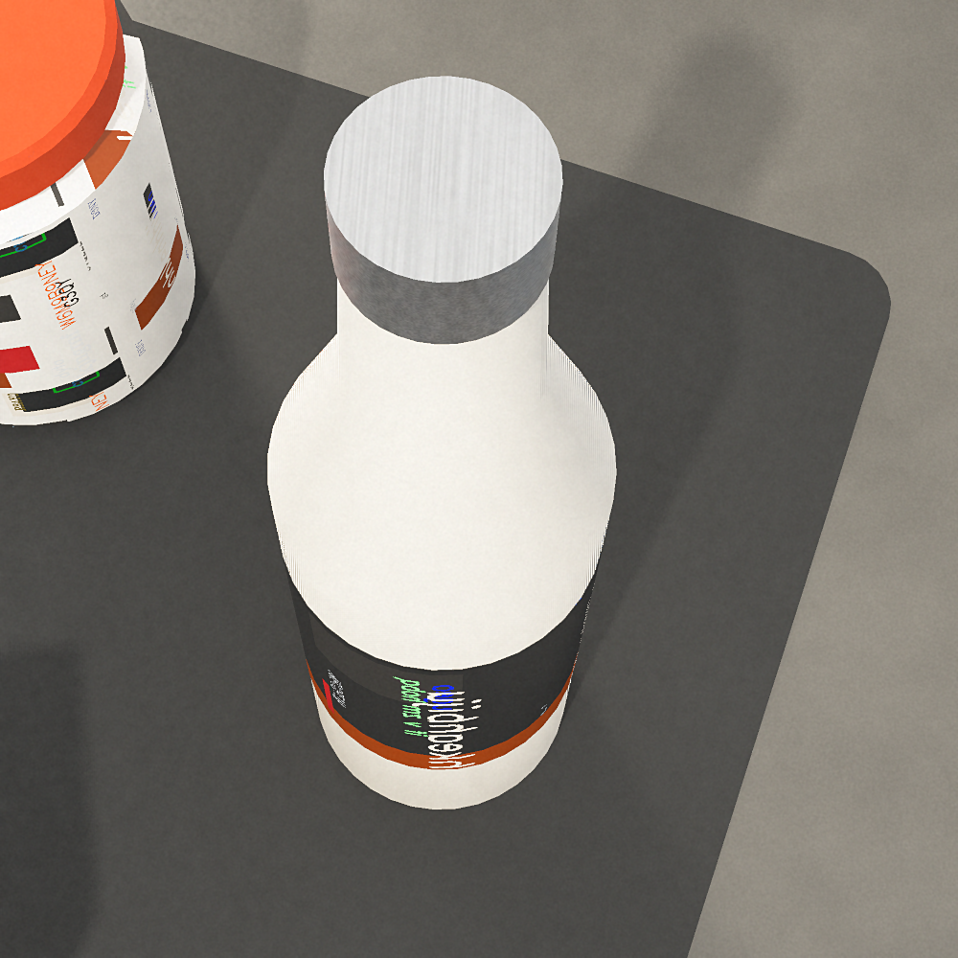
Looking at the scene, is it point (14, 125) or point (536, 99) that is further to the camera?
point (536, 99)

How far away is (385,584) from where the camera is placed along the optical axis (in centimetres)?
30.1

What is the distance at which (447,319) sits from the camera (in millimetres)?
236

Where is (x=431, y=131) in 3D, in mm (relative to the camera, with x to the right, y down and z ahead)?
(-6, -44, 235)

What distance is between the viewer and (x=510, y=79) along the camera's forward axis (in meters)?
0.513

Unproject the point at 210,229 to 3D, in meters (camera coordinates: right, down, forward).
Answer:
(-0.071, -0.066, 0.493)

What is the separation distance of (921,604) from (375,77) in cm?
20.5

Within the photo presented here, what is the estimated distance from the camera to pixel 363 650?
1.082 feet

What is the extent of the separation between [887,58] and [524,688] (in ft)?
0.817

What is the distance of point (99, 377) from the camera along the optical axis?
451 millimetres

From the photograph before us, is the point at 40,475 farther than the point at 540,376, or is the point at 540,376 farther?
the point at 40,475

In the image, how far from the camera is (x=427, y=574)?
0.297m

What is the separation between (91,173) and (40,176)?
1.4cm

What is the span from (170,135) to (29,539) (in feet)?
0.395

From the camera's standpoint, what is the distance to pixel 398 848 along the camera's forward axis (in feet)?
1.416

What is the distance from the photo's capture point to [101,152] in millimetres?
389

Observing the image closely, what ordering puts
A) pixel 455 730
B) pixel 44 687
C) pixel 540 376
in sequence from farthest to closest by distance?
1. pixel 44 687
2. pixel 455 730
3. pixel 540 376

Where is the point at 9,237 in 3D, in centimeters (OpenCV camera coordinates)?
(-9.7, -5.0, 38.3)

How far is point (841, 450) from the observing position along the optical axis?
18.59 inches

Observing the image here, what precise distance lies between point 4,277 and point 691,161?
0.648 ft

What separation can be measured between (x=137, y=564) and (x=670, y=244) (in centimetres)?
16.3

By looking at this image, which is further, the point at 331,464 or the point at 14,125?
the point at 14,125

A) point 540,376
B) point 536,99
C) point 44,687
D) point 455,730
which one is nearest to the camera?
point 540,376
